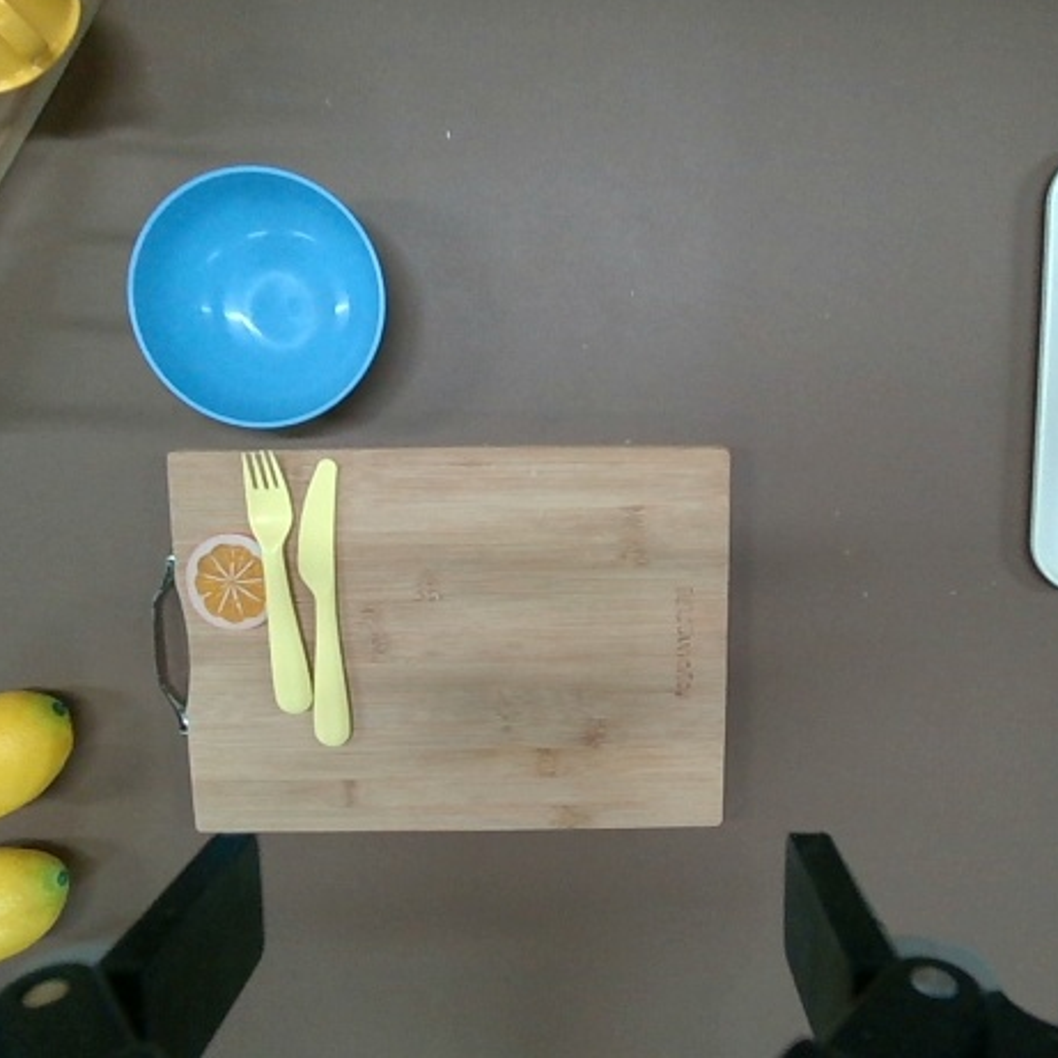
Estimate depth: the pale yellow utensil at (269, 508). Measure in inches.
20.4 inches.

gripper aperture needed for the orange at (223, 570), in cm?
4.7 centimetres.

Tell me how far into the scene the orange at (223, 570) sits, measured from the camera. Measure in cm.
52.4 centimetres.

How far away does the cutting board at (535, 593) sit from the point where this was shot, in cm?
53.2 centimetres.

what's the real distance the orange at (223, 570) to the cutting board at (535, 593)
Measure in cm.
18.5 centimetres.

